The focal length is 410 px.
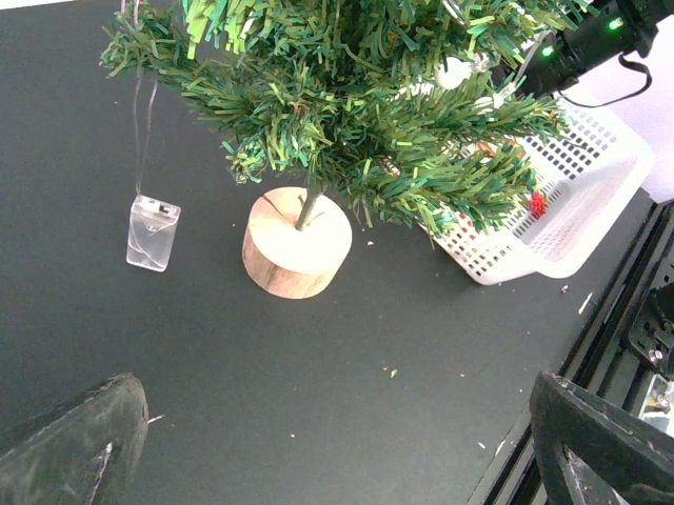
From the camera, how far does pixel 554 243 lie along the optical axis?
0.45 m

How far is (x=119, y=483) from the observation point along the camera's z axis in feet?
0.27

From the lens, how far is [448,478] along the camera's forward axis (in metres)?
0.34

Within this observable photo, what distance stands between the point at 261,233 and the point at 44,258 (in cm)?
17.9

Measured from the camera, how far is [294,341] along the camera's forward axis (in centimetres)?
36.3

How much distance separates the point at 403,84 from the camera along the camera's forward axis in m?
0.19

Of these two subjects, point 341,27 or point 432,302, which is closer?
point 341,27

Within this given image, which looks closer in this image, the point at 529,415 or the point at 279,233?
the point at 279,233

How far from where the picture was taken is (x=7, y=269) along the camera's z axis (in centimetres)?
32.4

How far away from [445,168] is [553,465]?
0.15 meters

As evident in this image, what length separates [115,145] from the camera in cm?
41.5

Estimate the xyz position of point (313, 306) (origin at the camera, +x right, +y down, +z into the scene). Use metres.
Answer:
(-0.024, 0.047, 0.386)

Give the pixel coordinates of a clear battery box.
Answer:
(153, 233)

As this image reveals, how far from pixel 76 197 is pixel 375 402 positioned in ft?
1.07

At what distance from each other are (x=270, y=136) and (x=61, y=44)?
17.83 inches

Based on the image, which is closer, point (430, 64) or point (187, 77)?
point (430, 64)

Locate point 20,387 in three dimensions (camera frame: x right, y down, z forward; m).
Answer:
(-0.223, 0.092, 0.286)

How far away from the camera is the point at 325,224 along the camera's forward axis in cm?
37.6
